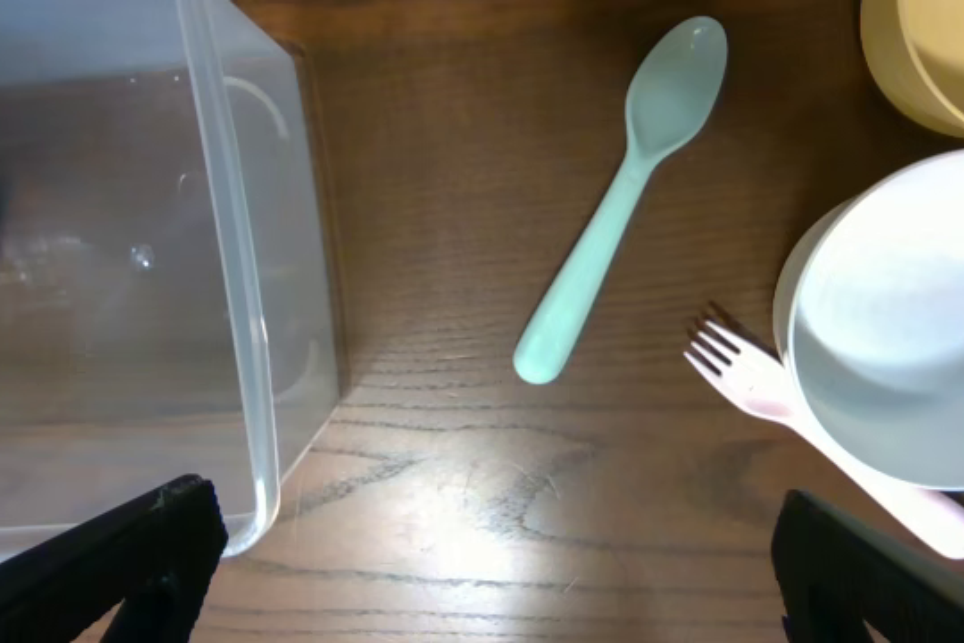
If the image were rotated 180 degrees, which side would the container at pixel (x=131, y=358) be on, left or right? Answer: Right
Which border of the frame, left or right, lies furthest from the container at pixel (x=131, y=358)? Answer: Right
